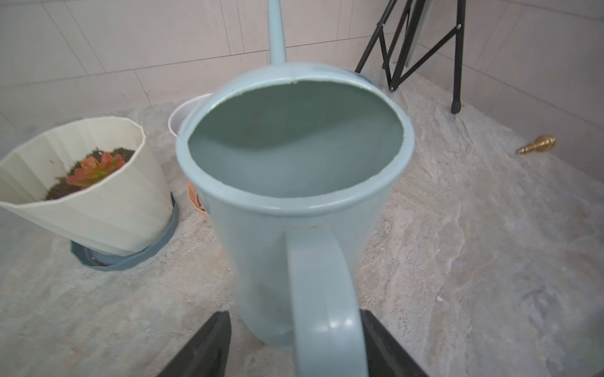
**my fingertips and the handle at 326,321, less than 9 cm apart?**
yes

